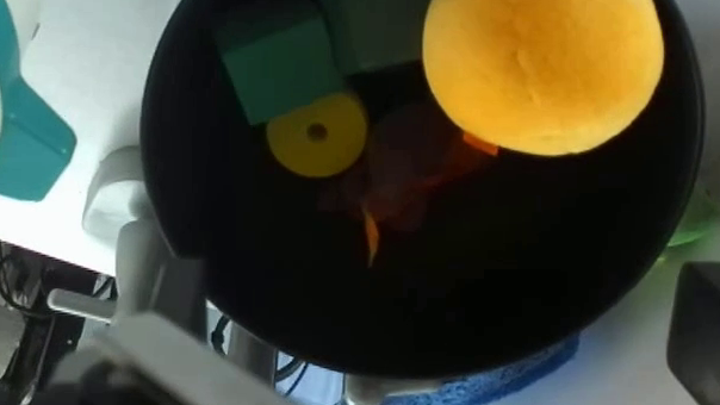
**Question:** How far is point <18, 188> from me, looking through this camera?
**Answer:** Approximately 226 millimetres.

**Question:** how far away is point <475, 244> from the camera in this shot
**Answer:** Approximately 323 millimetres.

**Question:** What's the 3D distance point <371, 108> to point <196, 106>?
**Answer:** Approximately 63 millimetres.

**Question:** Along the viewing direction, how far away is point <371, 108>?
**Answer:** Approximately 307 millimetres.

**Question:** Point <309, 269> is how far from the camera?
**Answer:** Approximately 316 millimetres.

**Question:** Point <99, 380> and point <624, 188>: which is further from the camera?
**Answer:** Point <624, 188>.

